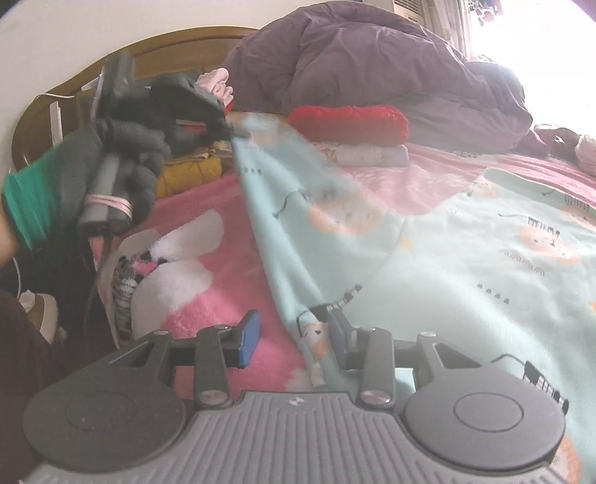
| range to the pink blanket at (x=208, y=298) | 177 millimetres |
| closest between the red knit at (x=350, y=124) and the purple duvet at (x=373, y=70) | The red knit |
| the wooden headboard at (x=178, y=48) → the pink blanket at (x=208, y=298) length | 1345 millimetres |
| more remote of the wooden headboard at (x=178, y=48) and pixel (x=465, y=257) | The wooden headboard at (x=178, y=48) |
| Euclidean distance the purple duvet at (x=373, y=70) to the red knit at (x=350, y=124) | 312 millimetres |
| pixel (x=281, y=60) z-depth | 678 millimetres |
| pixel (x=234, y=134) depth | 288 millimetres |
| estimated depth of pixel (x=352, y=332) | 101 millimetres |
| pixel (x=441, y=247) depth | 194 millimetres |
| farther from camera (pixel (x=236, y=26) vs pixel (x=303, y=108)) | Pixel (x=236, y=26) |
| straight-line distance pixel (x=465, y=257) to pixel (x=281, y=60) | 773 millimetres |
